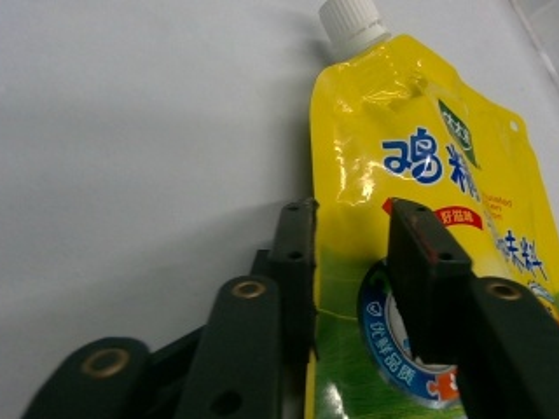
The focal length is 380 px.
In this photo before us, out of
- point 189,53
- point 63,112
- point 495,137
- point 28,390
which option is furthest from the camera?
point 495,137

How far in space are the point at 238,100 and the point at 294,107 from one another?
0.072 feet

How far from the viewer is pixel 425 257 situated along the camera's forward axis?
2.77 inches

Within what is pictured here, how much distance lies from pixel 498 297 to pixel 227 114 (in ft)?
0.30

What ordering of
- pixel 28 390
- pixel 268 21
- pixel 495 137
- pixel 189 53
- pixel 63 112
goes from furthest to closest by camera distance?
pixel 495 137, pixel 268 21, pixel 189 53, pixel 63 112, pixel 28 390

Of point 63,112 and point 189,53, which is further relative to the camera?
point 189,53

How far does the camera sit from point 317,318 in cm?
8.2

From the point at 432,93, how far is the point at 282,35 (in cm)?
6.1

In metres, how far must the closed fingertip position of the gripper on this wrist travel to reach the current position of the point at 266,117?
0.05

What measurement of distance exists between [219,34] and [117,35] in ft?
0.11

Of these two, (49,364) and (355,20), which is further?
(355,20)

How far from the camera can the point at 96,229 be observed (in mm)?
89

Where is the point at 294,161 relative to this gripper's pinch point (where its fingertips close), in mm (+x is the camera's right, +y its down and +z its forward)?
(-16, -23, 14)

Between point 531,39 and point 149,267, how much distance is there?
0.37 metres

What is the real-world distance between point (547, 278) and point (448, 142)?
8.2cm

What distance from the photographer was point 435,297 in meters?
0.07

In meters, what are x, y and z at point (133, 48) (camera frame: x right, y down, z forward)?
(-0.041, -0.046, 0.111)

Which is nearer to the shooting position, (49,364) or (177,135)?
(49,364)

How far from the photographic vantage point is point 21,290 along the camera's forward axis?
0.08 metres

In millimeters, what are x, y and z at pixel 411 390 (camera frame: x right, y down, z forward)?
(28, 39, 78)

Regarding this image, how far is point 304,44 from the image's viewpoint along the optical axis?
0.496ft

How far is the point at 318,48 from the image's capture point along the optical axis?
0.15 meters

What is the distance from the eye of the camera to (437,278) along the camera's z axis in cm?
6.7

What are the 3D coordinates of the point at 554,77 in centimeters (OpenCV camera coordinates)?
(23.6, -11.4, 30.2)

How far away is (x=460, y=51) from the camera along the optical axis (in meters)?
0.23

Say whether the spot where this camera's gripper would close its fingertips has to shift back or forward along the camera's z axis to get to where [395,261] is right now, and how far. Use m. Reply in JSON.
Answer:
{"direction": "back", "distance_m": 0.026}

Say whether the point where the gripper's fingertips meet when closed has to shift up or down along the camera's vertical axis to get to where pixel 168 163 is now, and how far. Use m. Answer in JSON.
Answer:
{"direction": "up", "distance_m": 0.020}
